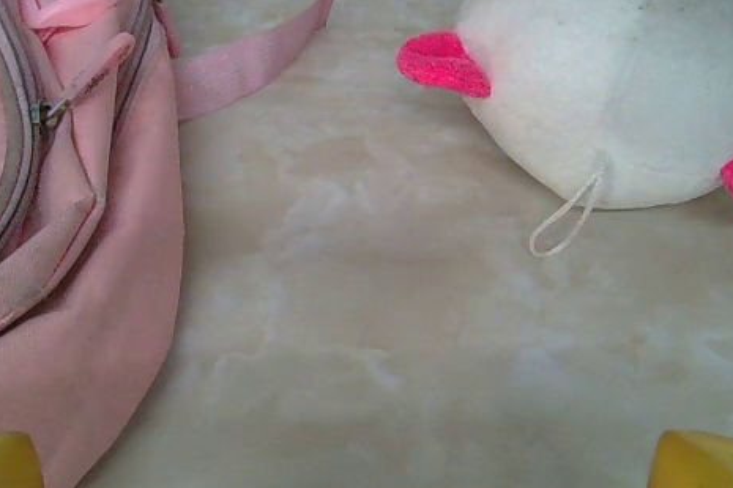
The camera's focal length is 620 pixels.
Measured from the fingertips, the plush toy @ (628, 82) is 0.160 m away.
